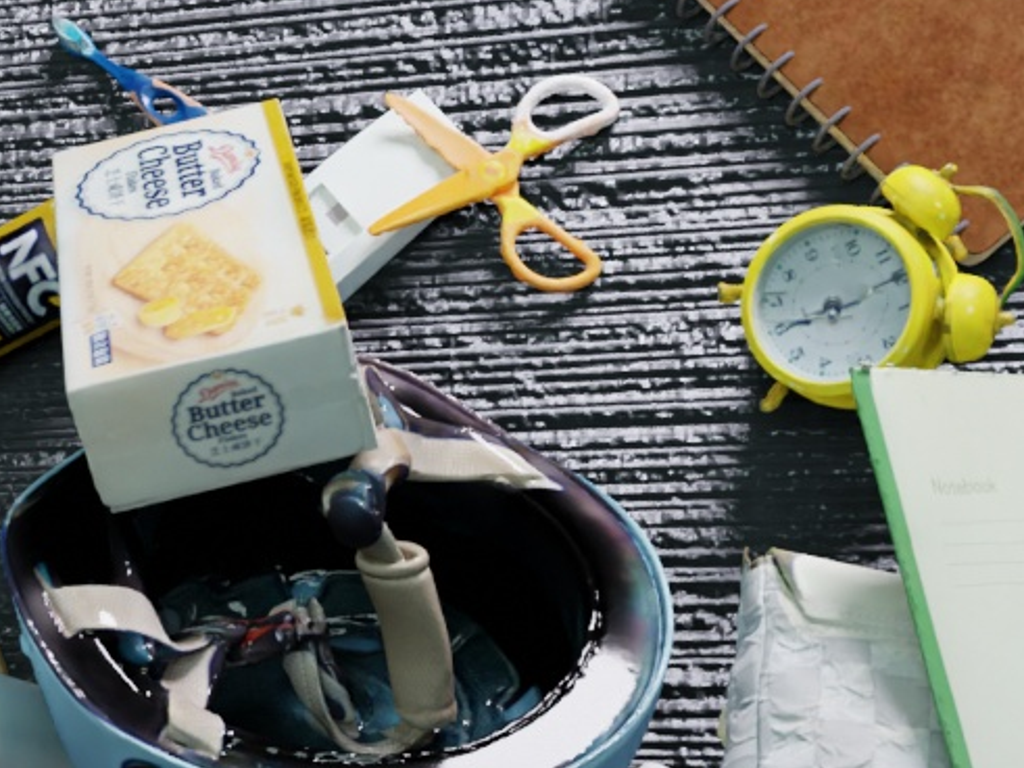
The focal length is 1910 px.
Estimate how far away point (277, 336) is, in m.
0.733
